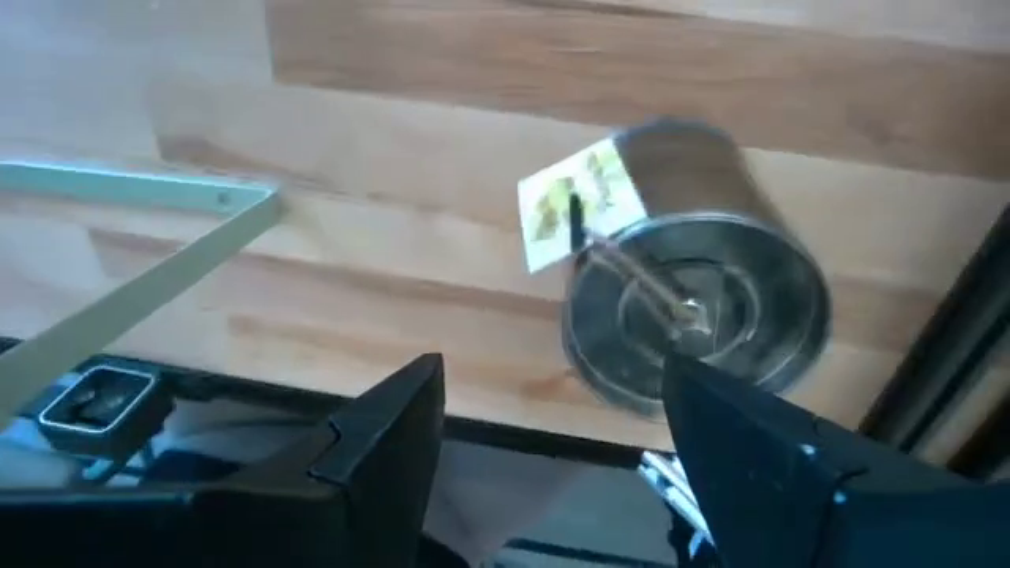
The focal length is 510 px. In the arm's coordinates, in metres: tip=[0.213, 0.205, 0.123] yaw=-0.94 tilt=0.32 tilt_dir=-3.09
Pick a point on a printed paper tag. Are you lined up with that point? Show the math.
Printed paper tag: pixel (591, 174)
Going straight down, the gripper lands at: (581, 249)
Offset right in the image: about -0.001 m
Offset up in the image: about 0.011 m
Image right, in the arm's axes = (cos(yaw), sin(yaw)) = (cos(-0.94), sin(-0.94)) = (0.590, -0.808)
Image up, in the arm's axes = (-sin(yaw), cos(yaw)) = (0.808, 0.590)
Move = offset right * image right + offset up * image up = -0.001 * (0.590, -0.808) + 0.011 * (0.808, 0.590) = (0.008, 0.007) m
Target = tip + move = (0.213, 0.205) + (0.008, 0.007) = (0.221, 0.212) m
Distance to move = sqrt(0.008^2 + 0.007^2) = 0.011 m
Lined up (within 0.02 m)? 0.011 < 0.02, so yes
